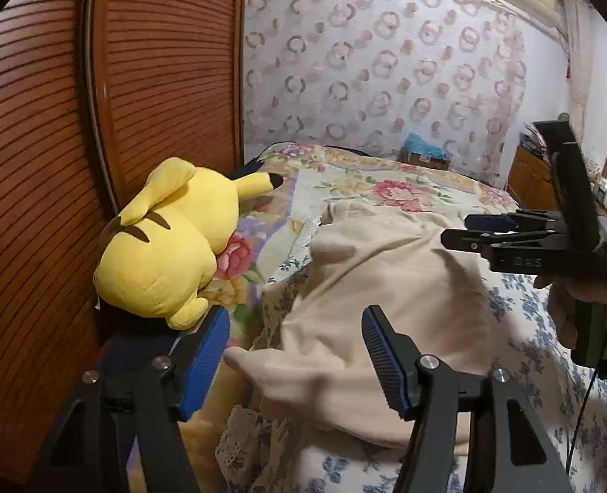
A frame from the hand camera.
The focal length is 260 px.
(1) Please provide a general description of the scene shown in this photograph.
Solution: The photograph shows an indoor room with a bed covered in floral fabrics, on which a crumpled beige cloth and a yellow plush toy are resting. A wooden panelled surface stands on the left, and a patterned curtain hangs in the background. Black gripper jaws with blue pads appear in the foreground, and a hand holds another black device on the right.
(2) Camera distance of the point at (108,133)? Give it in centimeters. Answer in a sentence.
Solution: The camera's distance to the point at (108,133) comes out to 37.5 centimeters.
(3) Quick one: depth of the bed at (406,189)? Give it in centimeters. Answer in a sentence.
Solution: The distance from the camera to the bed at (406,189) is 105.8 centimeters.
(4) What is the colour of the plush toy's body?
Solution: The body of the plush toy is yellow.
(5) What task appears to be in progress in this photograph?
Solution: It appears that a piece of cloth on the bed is being handled, possibly to be folded, with hand-held grippers.
